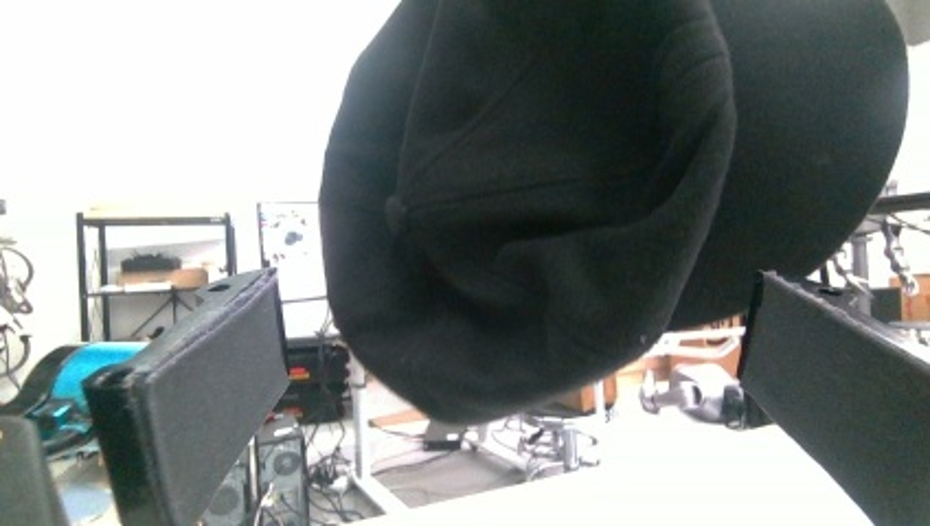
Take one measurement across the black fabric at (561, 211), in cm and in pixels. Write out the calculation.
True span ≈ 23.8 cm
Opposite edges: (321, 211), (858, 211)
Span in pixels = 858 − 321 = 537 px
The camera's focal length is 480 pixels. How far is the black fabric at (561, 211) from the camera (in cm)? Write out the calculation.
Depth = focal length × true span / span in pixels = 480 × 23.8 / 537 = 21.3 cm
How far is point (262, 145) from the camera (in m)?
2.982
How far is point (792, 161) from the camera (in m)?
0.168
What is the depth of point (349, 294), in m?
0.249
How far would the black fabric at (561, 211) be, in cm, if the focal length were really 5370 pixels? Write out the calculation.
Depth = focal length × true span / span in pixels = 5370 × 23.8 / 537 = 238.0 cm
